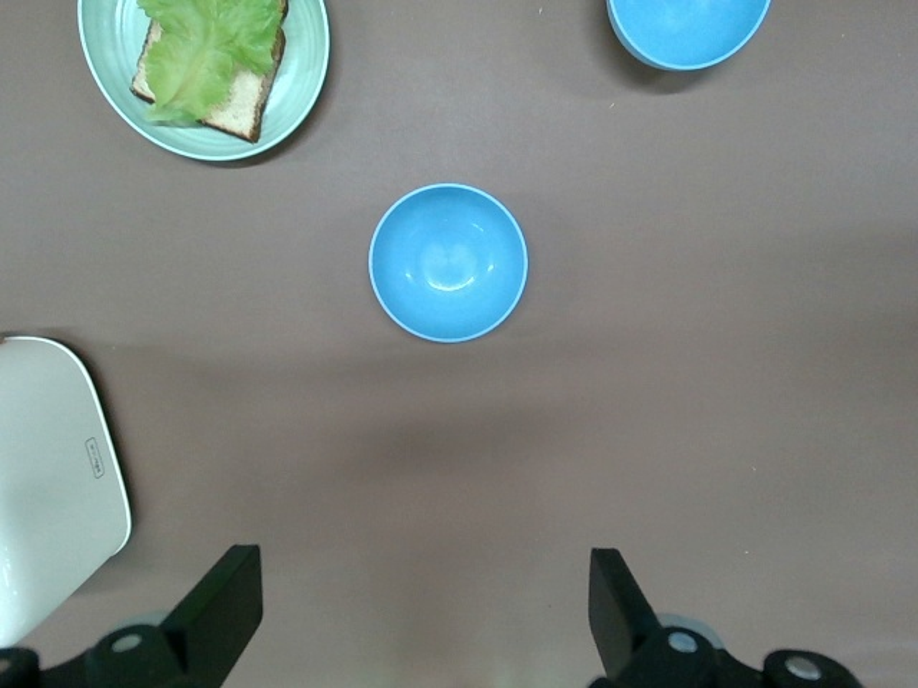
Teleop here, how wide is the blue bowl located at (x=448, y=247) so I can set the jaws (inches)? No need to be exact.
5 in
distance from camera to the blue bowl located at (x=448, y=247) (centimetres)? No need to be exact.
50 cm
